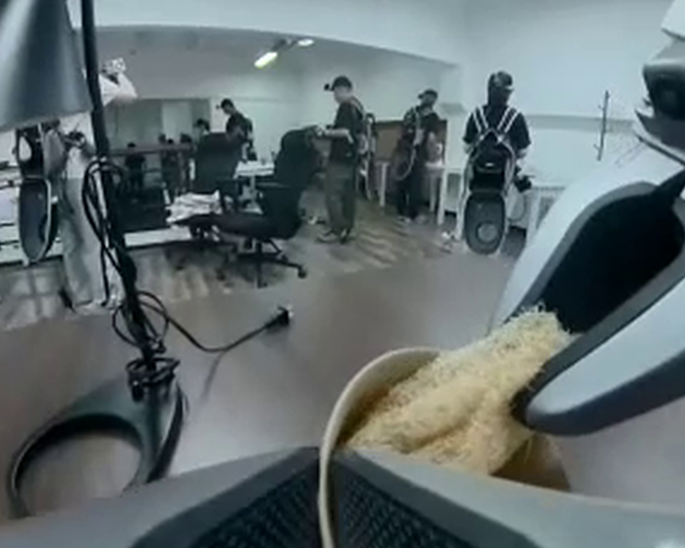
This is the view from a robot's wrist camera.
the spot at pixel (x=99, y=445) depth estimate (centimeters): 28
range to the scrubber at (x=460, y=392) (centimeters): 12
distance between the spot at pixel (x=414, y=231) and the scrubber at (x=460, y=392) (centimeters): 409
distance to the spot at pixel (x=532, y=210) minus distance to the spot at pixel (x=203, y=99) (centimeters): -65
